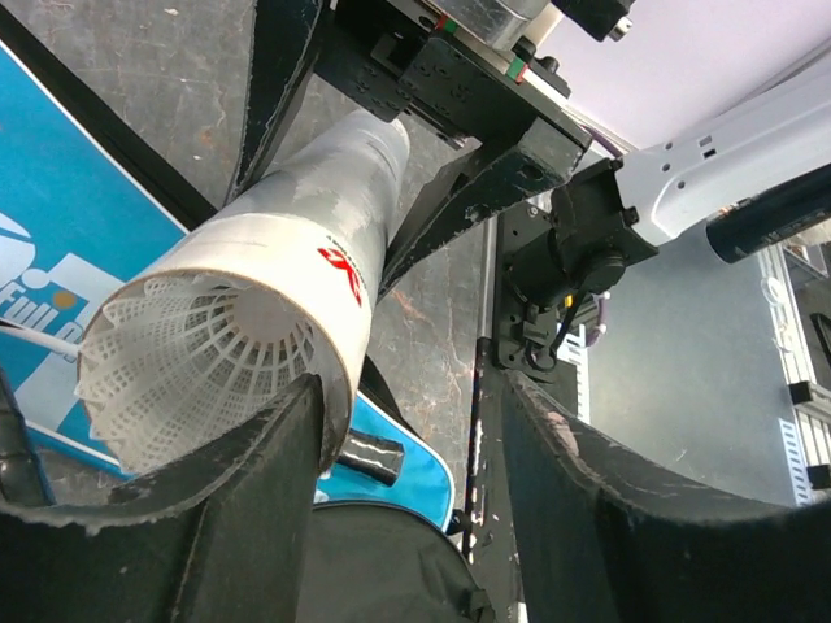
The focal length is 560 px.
Would the gripper have to move left or right to meet the black cover near (387,571)?
A: right
B: left
B
Robot, how far are your fingertips from the blue cover near (47,227)?
A: 64.2 cm
B: 137.2 cm
C: 30.0 cm
C
Project the fingertip-to-black cover near (387,571) vector onto the approach axis: how long is it (cm)?
1.5 cm
